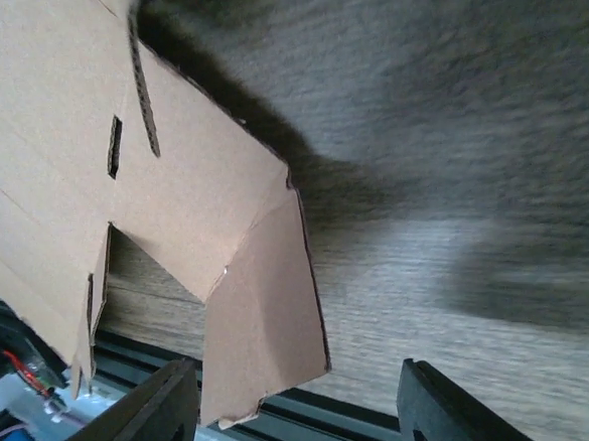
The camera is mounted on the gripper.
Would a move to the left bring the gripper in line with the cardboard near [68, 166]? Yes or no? Yes.
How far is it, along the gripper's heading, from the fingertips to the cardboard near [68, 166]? 9.0 cm.
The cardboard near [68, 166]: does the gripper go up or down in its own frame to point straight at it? Up.
